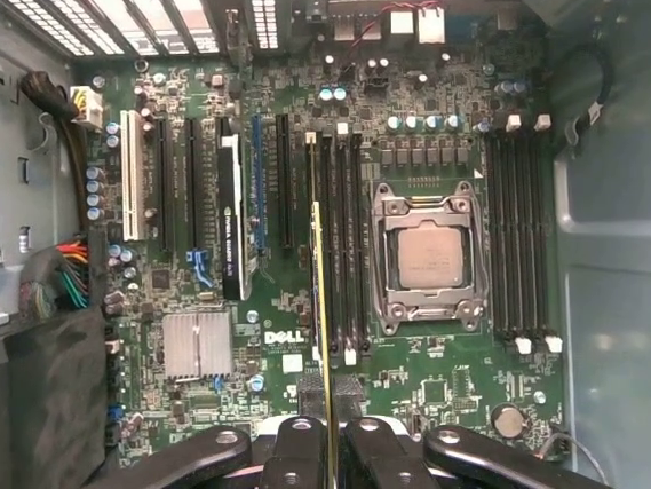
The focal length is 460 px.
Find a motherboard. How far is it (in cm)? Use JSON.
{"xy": [418, 154], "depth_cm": 30.8}
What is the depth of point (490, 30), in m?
0.30
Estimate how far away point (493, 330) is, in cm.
31.0
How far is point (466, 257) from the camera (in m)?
0.31
